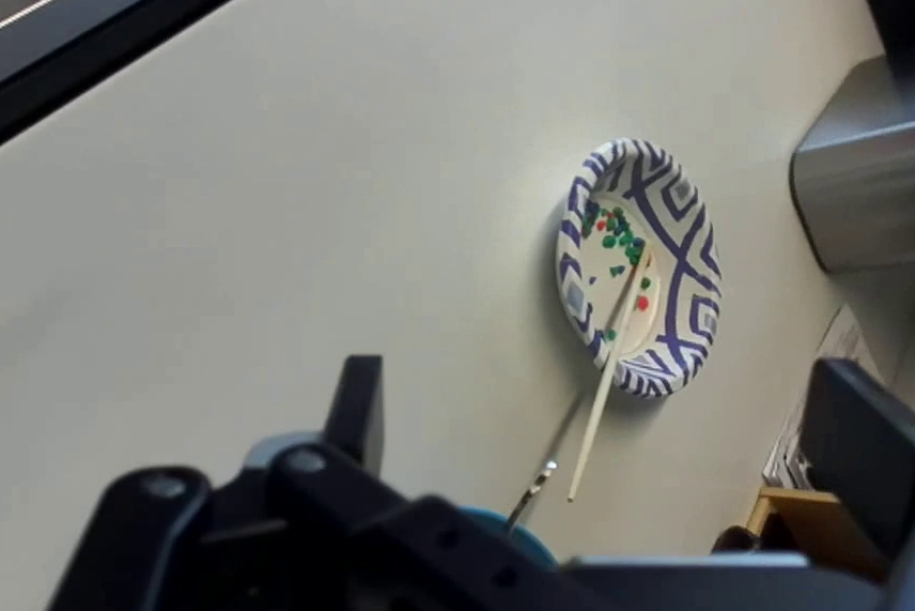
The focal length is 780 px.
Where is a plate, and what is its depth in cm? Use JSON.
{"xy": [636, 214], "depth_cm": 49.6}
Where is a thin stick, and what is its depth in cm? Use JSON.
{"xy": [626, 300], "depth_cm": 48.1}
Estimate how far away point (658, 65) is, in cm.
53.7
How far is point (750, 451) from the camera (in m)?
0.573
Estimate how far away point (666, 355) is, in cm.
47.7
